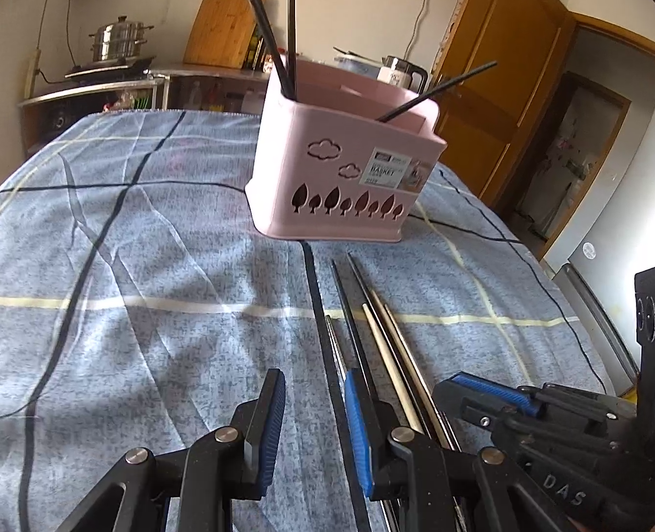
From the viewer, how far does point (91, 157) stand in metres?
0.27

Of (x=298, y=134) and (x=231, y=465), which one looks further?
(x=298, y=134)

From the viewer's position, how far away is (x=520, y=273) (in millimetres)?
337

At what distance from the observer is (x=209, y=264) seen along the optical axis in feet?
0.63

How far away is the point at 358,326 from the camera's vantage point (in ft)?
0.63

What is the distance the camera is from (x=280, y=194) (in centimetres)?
22.4

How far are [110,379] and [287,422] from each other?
0.307 ft

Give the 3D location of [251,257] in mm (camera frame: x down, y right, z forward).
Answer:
(-6, -53, 206)

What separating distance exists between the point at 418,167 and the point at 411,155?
1.6 cm

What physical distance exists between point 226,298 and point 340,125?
13.9 cm

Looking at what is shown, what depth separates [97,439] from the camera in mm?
88

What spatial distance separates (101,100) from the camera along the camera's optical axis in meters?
0.88

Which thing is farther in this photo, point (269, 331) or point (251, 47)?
point (251, 47)

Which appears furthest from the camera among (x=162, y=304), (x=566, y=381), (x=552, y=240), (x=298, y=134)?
(x=552, y=240)

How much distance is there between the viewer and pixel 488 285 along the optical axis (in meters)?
0.28

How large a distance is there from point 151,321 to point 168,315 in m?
0.01

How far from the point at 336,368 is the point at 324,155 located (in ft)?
0.48

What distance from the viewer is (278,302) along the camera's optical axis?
0.19 m

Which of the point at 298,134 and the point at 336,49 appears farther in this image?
the point at 336,49

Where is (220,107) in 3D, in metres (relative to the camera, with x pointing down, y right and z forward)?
(-0.806, -0.517, 1.282)

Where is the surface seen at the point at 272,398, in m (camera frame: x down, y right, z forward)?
(0.044, -0.019, 0.093)

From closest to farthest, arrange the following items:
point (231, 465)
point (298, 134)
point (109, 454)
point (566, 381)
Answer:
point (231, 465) < point (109, 454) < point (298, 134) < point (566, 381)

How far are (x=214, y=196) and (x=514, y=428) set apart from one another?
0.919ft
